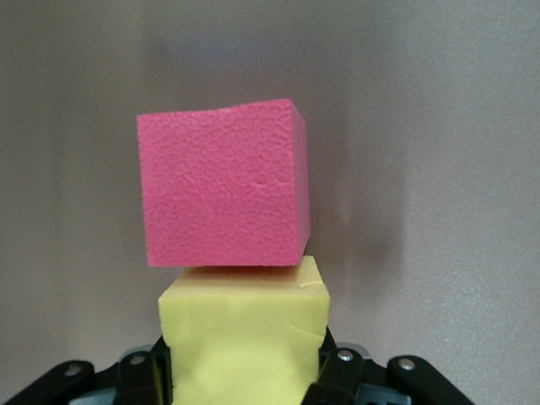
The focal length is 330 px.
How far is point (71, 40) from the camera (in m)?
0.207
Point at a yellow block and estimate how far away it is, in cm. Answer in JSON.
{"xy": [245, 328], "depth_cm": 11.8}
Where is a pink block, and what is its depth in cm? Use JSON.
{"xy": [224, 172], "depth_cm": 11.8}
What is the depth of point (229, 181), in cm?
11.8
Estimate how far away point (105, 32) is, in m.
0.199
